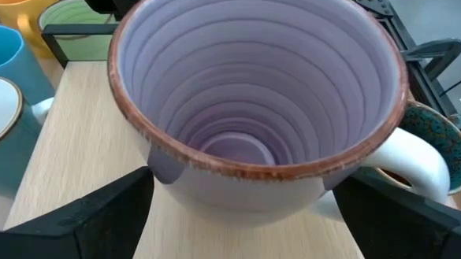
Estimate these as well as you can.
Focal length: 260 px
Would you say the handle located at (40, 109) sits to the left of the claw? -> yes
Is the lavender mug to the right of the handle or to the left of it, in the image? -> right
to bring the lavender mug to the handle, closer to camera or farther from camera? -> farther
